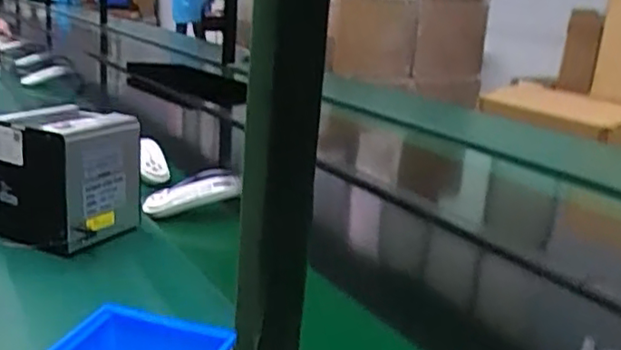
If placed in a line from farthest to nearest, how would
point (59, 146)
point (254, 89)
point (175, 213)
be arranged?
point (175, 213), point (59, 146), point (254, 89)

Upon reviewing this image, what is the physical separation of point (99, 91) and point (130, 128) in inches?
57.85

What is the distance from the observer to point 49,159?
2.269 ft

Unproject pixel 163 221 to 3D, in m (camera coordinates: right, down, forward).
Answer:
(-0.205, 0.065, 0.879)

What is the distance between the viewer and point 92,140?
0.716m

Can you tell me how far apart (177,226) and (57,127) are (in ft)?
0.792

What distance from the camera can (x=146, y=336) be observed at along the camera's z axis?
46.5cm

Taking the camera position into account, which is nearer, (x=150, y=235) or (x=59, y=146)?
(x=59, y=146)

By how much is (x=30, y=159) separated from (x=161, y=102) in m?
1.285

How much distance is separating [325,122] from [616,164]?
0.951 meters

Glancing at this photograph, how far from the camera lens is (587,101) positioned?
2.266 metres

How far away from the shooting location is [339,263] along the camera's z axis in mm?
1671

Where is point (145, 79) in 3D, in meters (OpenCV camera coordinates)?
(-0.520, -0.301, 1.976)

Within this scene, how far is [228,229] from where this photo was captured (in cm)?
90.6

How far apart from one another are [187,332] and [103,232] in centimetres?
33.7

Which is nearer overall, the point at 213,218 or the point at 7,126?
the point at 7,126

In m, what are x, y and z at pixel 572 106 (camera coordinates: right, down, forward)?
(0.920, -0.241, 2.284)

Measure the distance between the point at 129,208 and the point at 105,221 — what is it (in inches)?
1.84

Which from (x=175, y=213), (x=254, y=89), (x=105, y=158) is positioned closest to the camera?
(x=254, y=89)

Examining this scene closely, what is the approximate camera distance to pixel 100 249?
2.431ft

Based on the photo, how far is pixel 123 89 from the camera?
2.096 meters

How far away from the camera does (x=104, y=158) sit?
2.440ft
